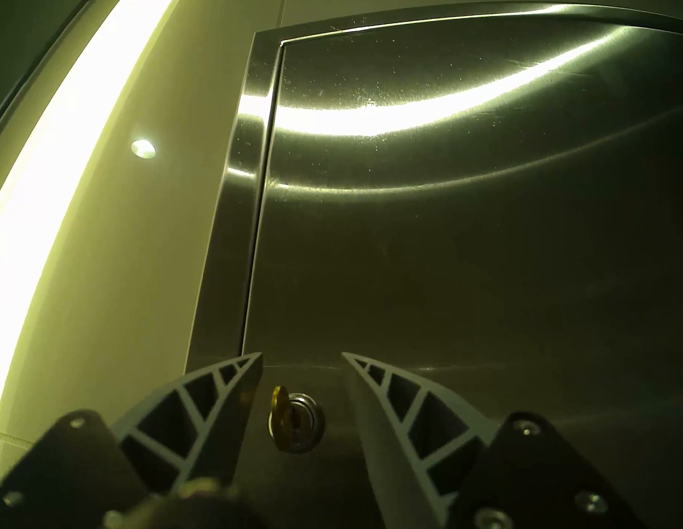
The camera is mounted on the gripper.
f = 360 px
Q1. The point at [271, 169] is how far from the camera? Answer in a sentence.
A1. It's about 19.8 cm away.

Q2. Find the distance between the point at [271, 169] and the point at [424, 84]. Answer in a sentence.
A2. It's about 10.5 cm.

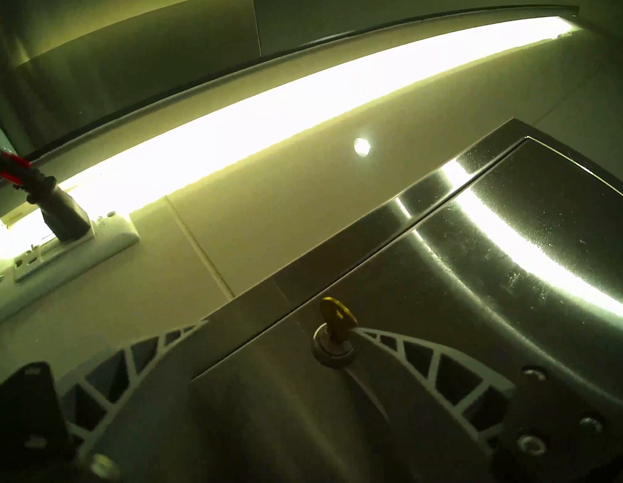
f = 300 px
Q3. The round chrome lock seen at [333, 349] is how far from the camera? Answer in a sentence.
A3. It's about 13.8 cm away.

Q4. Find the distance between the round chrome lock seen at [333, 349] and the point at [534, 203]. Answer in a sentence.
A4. It's about 17.5 cm.

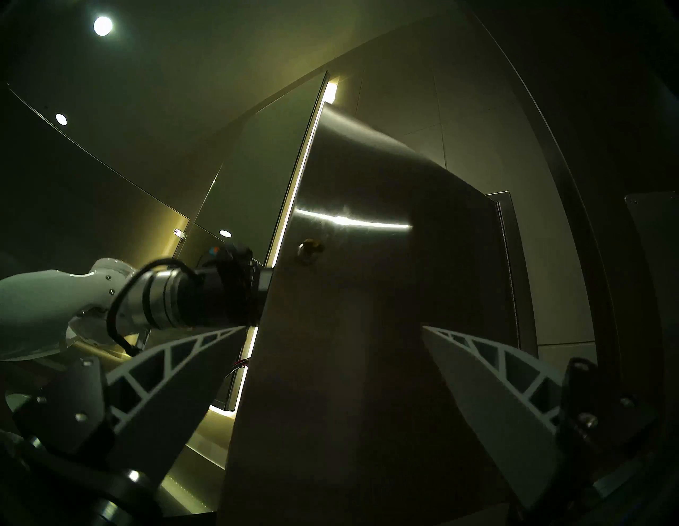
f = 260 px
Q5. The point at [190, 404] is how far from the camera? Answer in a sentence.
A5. It's about 7.2 cm away.

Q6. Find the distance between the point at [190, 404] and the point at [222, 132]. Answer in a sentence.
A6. It's about 206.2 cm.

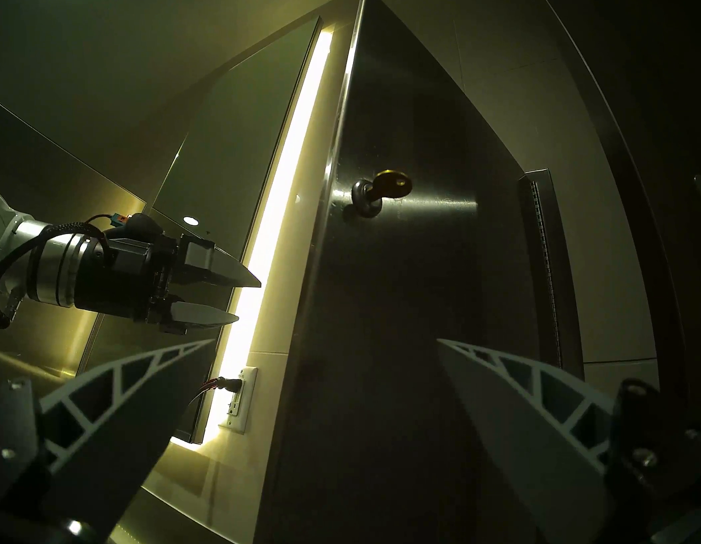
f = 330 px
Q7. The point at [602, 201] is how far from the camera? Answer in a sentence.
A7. It's about 44.6 cm away.

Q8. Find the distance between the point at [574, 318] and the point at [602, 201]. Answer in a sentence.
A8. It's about 18.9 cm.

